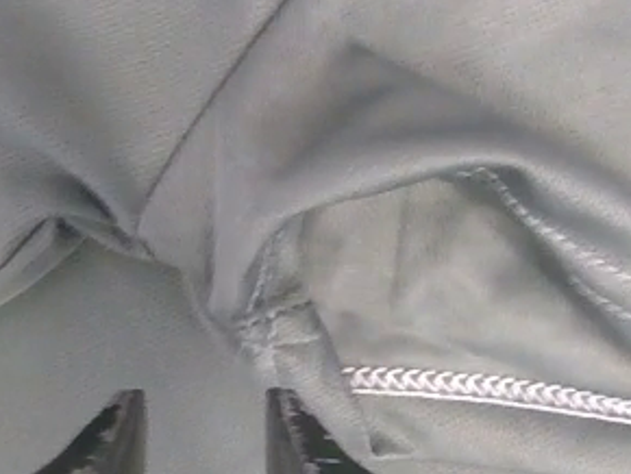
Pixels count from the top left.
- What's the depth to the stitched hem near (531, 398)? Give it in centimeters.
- About 18.0 centimeters
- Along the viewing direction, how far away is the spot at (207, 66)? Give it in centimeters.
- About 15.9 centimeters
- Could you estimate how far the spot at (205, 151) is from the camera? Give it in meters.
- About 0.161 meters
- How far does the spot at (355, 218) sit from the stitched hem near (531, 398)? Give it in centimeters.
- About 5.4 centimeters
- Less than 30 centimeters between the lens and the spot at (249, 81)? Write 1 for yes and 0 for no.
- 1
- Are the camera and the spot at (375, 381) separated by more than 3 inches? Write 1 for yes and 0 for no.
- 1
